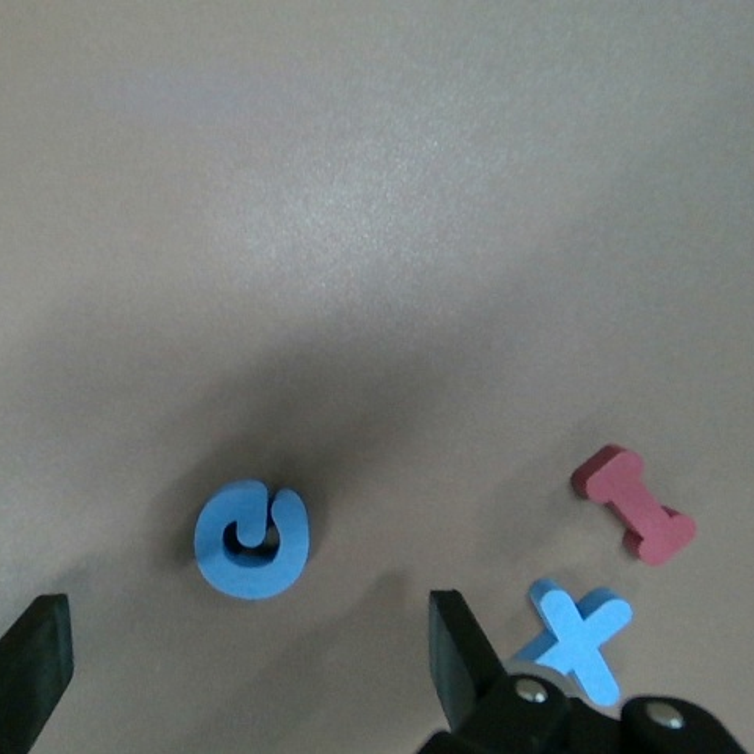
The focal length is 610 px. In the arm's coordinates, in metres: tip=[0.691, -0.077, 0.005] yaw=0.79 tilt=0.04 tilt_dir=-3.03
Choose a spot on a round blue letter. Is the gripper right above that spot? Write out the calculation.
Round blue letter: pixel (252, 539)
Spot straight below the gripper: (251, 596)
Gap right in the picture ≈ 0.000 m
Gap up in the picture ≈ 0.016 m
Picture right, in the arm's axes = (cos(yaw), sin(yaw)) = (cos(0.79), sin(0.79)) = (0.704, 0.710)
Picture up, in the arm's axes = (-sin(yaw), cos(yaw)) = (-0.710, 0.704)
Move = gap right · picture right + gap up · picture up = 0.000 · (0.704, 0.710) + 0.016 · (-0.710, 0.704) = (-0.011, 0.011) m
Target = tip + move = (0.691, -0.077) + (-0.011, 0.011) = (0.680, -0.066) m
Distance to move = √((-0.011)² + 0.011²) = 0.016 m
Lined up (within 0.02 m)? 0.016 < 0.02, so yes
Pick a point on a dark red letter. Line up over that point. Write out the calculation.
Dark red letter: pixel (633, 503)
Spot straight below the gripper: (251, 596)
Gap right in the picture ≈ 0.102 m
Gap up in the picture ≈ 0.025 m
Picture right, in the arm's axes = (cos(yaw), sin(yaw)) = (cos(0.79), sin(0.79)) = (0.704, 0.710)
Picture up, in the arm's axes = (-sin(yaw), cos(yaw)) = (-0.710, 0.704)
Move = gap right · picture right + gap up · picture up = 0.102 · (0.704, 0.710) + 0.025 · (-0.710, 0.704) = (0.054, 0.090) m
Target = tip + move = (0.691, -0.077) + (0.054, 0.090) = (0.745, 0.013) m
Distance to move = √(0.054² + 0.090²) = 0.105 m
Lined up already (within 0.02 m)? 0.105 ≥ 0.02, so no
